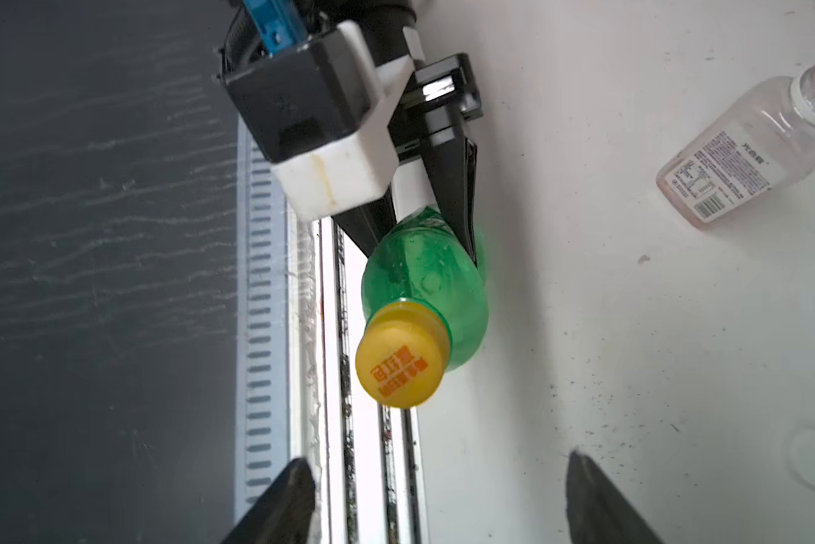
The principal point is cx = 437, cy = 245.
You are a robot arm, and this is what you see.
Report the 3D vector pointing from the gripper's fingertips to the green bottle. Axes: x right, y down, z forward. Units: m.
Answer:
(-0.006, -0.030, 0.049)
